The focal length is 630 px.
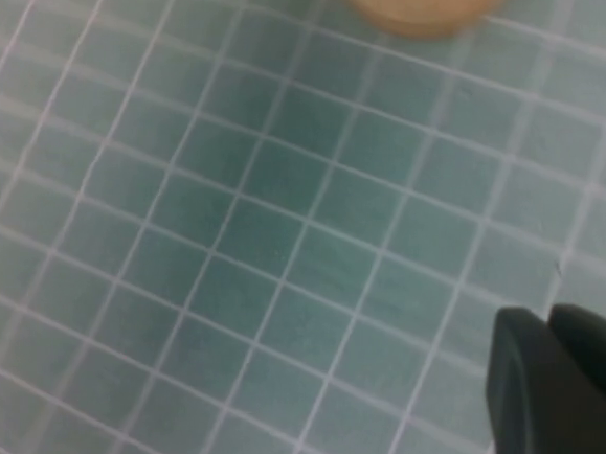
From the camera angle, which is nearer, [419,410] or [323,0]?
[419,410]

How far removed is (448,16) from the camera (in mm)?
398

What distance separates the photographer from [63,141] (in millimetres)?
430

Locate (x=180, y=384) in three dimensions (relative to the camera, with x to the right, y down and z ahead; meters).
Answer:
(-0.074, 0.096, 0.382)

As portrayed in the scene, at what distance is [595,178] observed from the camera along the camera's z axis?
382mm

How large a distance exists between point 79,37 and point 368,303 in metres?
0.275

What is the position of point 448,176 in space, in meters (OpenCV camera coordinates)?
(0.090, -0.031, 0.394)

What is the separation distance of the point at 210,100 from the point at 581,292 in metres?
0.259

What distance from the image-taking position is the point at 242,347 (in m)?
0.383

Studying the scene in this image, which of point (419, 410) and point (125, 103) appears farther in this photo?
point (125, 103)

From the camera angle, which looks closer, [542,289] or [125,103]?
[542,289]

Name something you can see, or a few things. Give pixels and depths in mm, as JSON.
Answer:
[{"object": "green checked tablecloth", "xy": [232, 219], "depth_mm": 403}]

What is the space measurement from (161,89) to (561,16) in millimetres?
263

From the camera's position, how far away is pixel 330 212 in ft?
1.302

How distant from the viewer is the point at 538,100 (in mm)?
397

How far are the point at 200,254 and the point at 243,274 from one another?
0.031 m

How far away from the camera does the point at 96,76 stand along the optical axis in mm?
438

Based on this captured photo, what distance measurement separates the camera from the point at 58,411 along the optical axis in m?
0.387
